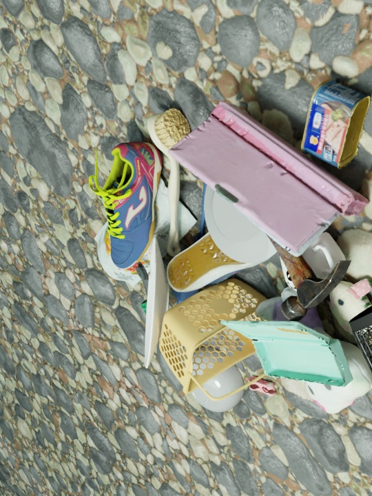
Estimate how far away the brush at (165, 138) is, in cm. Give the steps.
Edges: (155, 114), (178, 251)
Physical size parallel to the image plane ≈ 23.4 cm
Size in pixels = √((178 - 155)² + (251 - 114)²) = 139 px
Focal length ≈ 630 px
Distance from the camera = focal length · physical size / size in pixels = 630 · 23.4 / 139 = 106.1 cm
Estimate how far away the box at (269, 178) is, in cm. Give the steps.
Edges: (193, 130), (329, 227)
Physical size parallel to the image plane ≈ 21.7 cm
Size in pixels = √((329 - 193)² + (227 - 130)²) = 167 px
Distance from the camera = focal length · physical size / size in pixels = 630 · 21.7 / 167 = 81.9 cm
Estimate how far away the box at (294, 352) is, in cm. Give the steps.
Edges: (221, 323), (340, 342)
Physical size parallel to the image plane ≈ 17.6 cm
Size in pixels = √((340 - 221)² + (342 - 323)²) = 121 px
Distance from the camera = focal length · physical size / size in pixels = 630 · 17.6 / 121 = 91.6 cm
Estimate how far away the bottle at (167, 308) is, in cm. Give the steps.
Edges: (176, 304), (156, 350)
Physical size parallel to the image plane ≈ 10.3 cm
Size in pixels = √((176 - 156)² + (350 - 304)²) = 50 px
Distance from the camera = focal length · physical size / size in pixels = 630 · 10.3 / 50 = 129.8 cm
